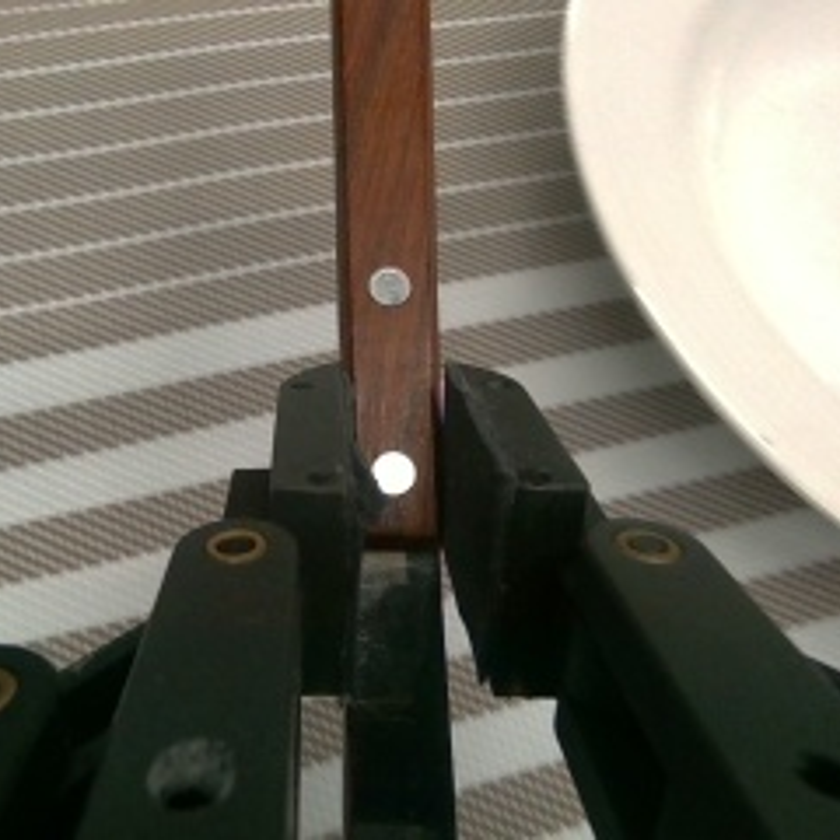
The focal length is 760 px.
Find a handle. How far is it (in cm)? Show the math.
Location: (383, 229)
Edge pixels: (341, 273), (436, 271)
Apparent size = √((436 - 341)² + (273 - 271)²) = 95 px
Real size ≈ 1.2 cm
Distance from the camera = focal length × real size / apparent size = 760 × 1.2 / 95 = 9.6 cm
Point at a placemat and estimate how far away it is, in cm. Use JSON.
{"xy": [106, 351], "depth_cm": 16.1}
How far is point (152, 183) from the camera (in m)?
0.18
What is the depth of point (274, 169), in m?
0.18
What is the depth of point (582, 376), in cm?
16.9
